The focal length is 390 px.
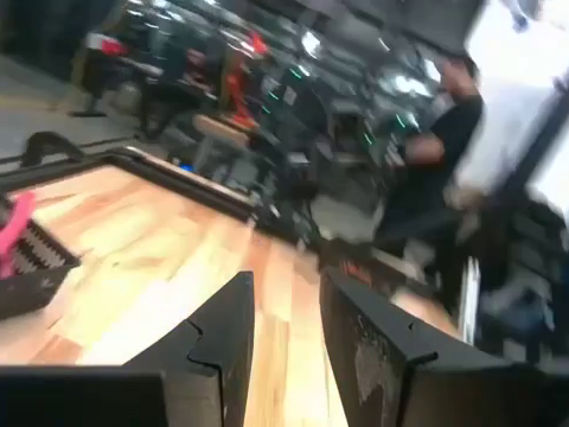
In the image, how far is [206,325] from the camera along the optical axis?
0.070 metres

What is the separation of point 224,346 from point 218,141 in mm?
2011

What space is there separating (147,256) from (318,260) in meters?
0.353

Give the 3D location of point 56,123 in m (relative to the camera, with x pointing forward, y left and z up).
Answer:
(3.709, 2.306, 0.905)

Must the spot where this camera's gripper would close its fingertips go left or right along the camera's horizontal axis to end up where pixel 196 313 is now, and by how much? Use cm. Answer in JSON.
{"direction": "left", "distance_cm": 2.0}

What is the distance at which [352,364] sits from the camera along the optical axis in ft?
0.268

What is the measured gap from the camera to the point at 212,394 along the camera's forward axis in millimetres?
50

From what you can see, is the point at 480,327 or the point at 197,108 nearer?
the point at 480,327

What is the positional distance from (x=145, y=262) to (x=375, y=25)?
13.332ft

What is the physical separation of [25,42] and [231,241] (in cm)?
526.6

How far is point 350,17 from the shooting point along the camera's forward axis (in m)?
3.840

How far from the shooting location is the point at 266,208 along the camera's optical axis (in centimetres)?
78.4

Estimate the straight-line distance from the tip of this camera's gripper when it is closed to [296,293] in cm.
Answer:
47.2

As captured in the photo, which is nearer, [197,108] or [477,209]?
[477,209]

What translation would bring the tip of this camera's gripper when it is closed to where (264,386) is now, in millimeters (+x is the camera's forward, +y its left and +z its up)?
(249, 21, -143)

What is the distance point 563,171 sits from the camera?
3786 millimetres

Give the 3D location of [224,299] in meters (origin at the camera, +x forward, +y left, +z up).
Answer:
(0.083, 0.013, -0.019)

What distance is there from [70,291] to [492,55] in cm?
455.6

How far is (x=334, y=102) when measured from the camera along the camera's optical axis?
626 mm

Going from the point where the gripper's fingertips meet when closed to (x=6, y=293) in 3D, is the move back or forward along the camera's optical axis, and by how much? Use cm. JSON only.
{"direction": "forward", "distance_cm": 16.1}

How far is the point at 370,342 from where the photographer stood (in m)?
0.073

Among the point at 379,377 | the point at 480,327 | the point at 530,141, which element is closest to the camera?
the point at 379,377

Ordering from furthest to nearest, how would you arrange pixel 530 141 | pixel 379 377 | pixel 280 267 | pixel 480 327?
pixel 480 327 → pixel 530 141 → pixel 280 267 → pixel 379 377

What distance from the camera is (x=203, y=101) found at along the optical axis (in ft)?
13.787

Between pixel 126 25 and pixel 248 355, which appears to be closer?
pixel 248 355

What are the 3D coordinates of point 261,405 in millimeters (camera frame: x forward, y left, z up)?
(335, 21, -169)

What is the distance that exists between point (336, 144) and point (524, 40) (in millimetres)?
4240
